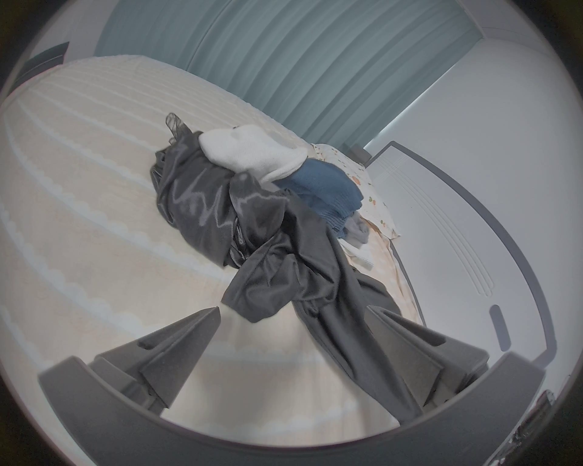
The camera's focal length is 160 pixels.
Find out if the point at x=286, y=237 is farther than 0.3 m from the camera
no

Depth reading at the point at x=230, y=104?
0.569 m

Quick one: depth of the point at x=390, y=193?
0.797 m

